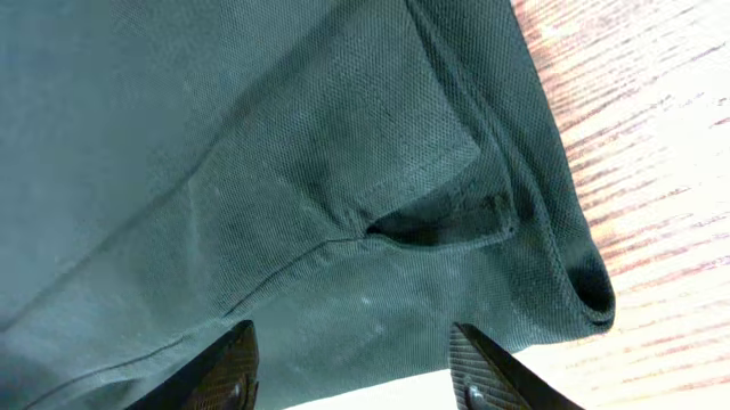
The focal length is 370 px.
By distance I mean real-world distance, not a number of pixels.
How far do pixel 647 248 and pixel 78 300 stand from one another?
0.259 meters

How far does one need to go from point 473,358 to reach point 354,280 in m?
0.063

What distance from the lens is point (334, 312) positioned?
144 mm

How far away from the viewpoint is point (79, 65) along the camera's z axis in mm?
138

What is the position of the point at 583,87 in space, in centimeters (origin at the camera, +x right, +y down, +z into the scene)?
(5.9, -3.1, 9.8)

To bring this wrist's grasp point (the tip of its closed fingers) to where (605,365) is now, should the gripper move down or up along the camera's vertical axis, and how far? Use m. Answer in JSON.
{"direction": "down", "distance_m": 0.024}

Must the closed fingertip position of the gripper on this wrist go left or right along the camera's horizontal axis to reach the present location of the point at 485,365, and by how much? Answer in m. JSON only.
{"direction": "right", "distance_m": 0.024}

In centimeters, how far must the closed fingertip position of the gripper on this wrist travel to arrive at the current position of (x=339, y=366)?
7.2

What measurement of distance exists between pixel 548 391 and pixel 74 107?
0.600 feet

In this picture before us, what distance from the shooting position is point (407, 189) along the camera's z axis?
0.355ft

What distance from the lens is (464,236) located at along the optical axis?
0.114 metres

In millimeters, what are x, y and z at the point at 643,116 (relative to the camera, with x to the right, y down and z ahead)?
(75, -23, 97)

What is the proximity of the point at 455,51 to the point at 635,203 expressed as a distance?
0.225ft

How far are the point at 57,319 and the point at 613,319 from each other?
0.272 meters

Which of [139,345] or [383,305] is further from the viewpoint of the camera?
[139,345]

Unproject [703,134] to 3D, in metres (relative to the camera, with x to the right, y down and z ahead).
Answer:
(0.089, -0.018, 0.096)

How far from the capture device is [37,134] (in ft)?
0.521

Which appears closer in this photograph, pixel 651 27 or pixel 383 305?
pixel 651 27

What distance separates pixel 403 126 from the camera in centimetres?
10.0

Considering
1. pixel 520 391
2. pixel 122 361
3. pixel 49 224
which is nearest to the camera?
pixel 520 391

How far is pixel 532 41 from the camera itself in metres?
0.097

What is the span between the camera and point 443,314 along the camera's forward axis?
0.132 meters

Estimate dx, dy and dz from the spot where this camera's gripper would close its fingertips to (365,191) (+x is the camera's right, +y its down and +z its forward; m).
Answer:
(0.001, -0.038, 0.019)

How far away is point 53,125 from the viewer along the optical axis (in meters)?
0.154

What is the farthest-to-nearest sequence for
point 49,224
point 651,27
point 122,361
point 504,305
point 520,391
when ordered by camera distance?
point 122,361, point 49,224, point 504,305, point 651,27, point 520,391

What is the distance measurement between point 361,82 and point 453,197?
44 millimetres
